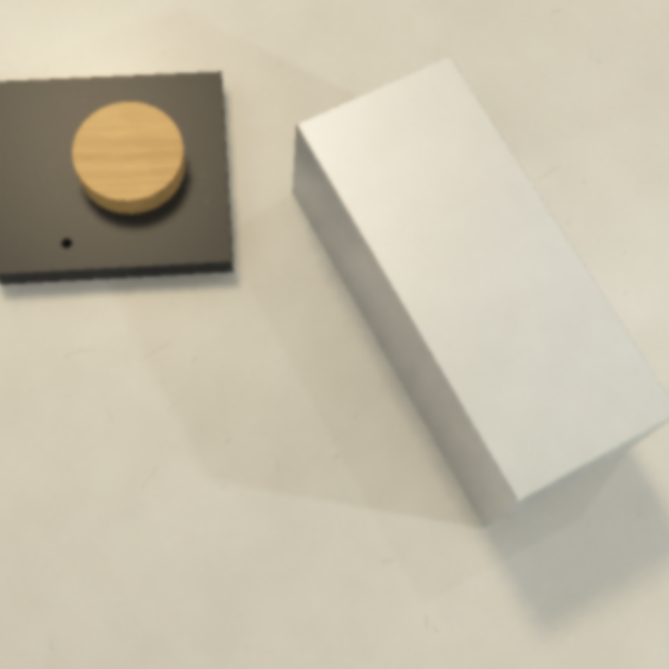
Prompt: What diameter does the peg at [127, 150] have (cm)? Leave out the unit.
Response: 4.8

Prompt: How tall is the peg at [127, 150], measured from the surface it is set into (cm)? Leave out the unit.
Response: 1.3

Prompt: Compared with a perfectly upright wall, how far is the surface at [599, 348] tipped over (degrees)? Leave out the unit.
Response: 90

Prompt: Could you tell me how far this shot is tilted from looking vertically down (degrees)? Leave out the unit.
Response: 19

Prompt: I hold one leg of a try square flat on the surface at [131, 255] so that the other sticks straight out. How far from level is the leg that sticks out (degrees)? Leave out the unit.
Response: 90

